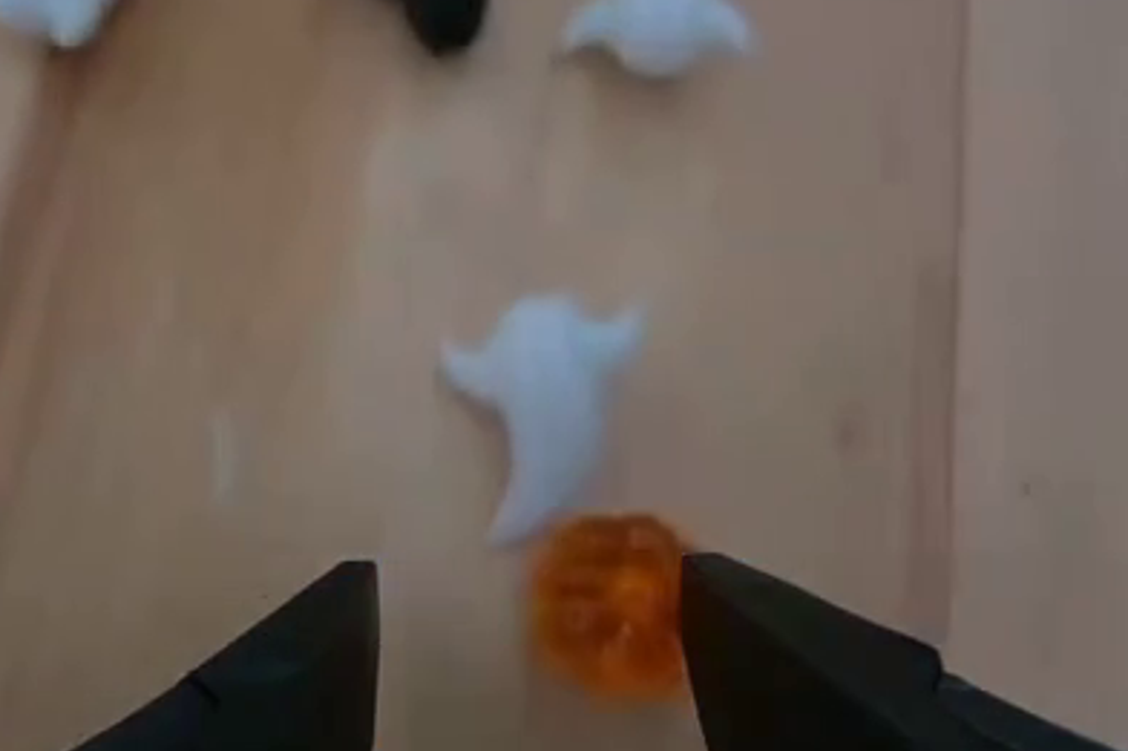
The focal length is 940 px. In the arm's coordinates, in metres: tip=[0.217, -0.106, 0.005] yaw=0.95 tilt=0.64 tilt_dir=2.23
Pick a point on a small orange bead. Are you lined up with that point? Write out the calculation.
Small orange bead: at (608, 602)
Going straight down, the gripper lands at: (519, 604)
Gap right in the picture ≈ 0.009 m
Gap up in the picture ≈ -0.001 m
Picture right, in the arm's axes = (cos(yaw), sin(yaw)) = (cos(0.95), sin(0.95)) = (0.582, 0.813)
Picture up, in the arm's axes = (-sin(yaw), cos(yaw)) = (-0.813, 0.582)
Move = gap right × picture right + gap up × picture up = 0.009 × (0.582, 0.813) + (-0.001) × (-0.813, 0.582) = (0.006, 0.007) m
New position = tip + move = (0.217, -0.106) + (0.006, 0.007) = (0.223, -0.099) m
Distance to move = √(0.006² + 0.007²) = 0.009 m
Lined up (within 0.02 m)? 0.009 < 0.02, so yes
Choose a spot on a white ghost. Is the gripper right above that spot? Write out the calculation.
White ghost: at (545, 404)
Going straight down, the gripper lands at: (519, 604)
Gap right in the picture ≈ 0.003 m
Gap up in the picture ≈ 0.025 m
Picture right, in the arm's axes = (cos(yaw), sin(yaw)) = (cos(0.95), sin(0.95)) = (0.582, 0.813)
Picture up, in the arm's axes = (-sin(yaw), cos(yaw)) = (-0.813, 0.582)
Move = gap right × picture right + gap up × picture up = 0.003 × (0.582, 0.813) + 0.025 × (-0.813, 0.582) = (-0.019, 0.017) m
New position = tip + move = (0.217, -0.106) + (-0.019, 0.017) = (0.198, -0.089) m
Distance to move = √((-0.019)² + 0.017²) = 0.025 m
Lined up (within 0.02 m)? 0.025 ≥ 0.02, so no
